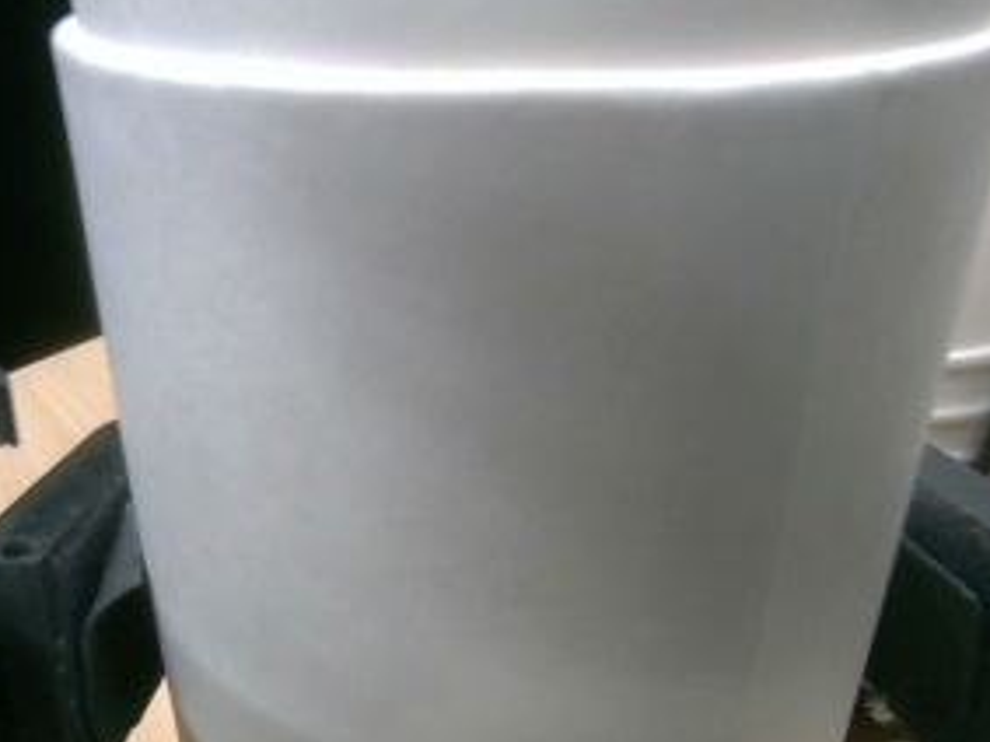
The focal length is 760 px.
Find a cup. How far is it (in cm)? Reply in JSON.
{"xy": [554, 428], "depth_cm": 4.2}
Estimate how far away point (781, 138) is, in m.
0.04
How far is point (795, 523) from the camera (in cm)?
4.8
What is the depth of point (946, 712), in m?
0.07
